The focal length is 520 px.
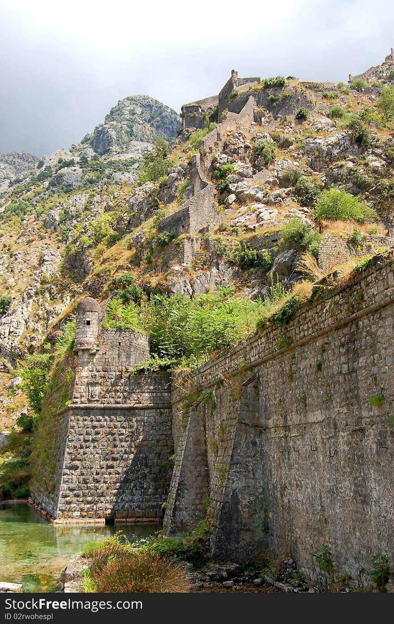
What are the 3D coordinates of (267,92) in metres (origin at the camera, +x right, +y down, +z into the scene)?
(6.98, -21.80, 52.19)

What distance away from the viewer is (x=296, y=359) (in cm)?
912

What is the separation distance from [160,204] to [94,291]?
33.7 ft

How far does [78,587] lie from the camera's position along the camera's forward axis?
8.30 m

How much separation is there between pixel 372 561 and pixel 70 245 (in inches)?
1933

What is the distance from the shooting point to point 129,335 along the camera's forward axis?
18.0 m

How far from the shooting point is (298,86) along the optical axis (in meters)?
53.0

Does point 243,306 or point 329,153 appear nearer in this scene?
point 243,306

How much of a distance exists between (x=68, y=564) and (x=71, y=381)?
843 centimetres

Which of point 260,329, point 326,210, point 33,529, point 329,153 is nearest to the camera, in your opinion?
point 260,329

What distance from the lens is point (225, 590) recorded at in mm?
8602

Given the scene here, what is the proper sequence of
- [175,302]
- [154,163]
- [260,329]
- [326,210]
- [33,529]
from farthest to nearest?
[154,163] > [326,210] > [175,302] > [33,529] > [260,329]

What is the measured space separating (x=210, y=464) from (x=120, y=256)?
95.4 ft

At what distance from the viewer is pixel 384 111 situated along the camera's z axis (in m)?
48.2

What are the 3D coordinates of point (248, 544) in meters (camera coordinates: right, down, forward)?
(1.00, 4.50, 10.12)

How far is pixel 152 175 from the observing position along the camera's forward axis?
5225cm

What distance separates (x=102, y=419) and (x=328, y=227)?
1626 centimetres

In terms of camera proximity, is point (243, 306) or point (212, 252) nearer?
point (243, 306)

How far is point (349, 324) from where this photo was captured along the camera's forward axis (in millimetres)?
7379

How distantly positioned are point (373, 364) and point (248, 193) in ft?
107

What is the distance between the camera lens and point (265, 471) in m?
10.3

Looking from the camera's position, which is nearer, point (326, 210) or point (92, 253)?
point (326, 210)

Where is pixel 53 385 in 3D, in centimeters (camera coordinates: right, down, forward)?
(-596, 308, 2184)
